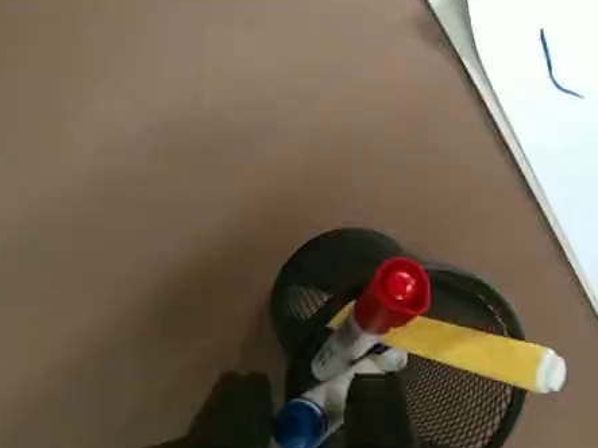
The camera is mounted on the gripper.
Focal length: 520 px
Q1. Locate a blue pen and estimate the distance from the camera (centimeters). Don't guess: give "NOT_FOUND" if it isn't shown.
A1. (304, 423), 15.1 centimetres

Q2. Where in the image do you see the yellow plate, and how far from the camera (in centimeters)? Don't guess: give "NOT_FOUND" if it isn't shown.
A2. NOT_FOUND

